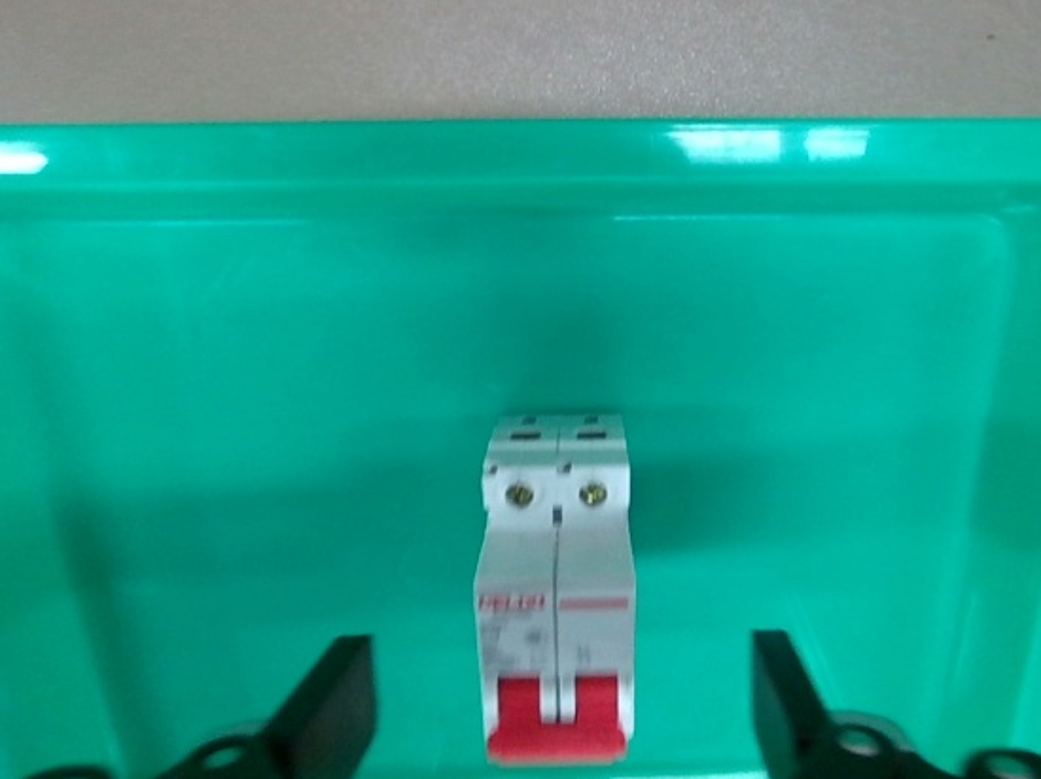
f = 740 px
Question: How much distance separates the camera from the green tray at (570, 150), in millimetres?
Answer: I'd say 167 millimetres.

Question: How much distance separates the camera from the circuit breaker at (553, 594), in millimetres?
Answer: I'd say 161 millimetres.

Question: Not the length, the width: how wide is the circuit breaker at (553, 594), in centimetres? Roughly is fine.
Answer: About 4 centimetres across.

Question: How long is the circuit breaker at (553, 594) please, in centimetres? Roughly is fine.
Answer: 9 centimetres.

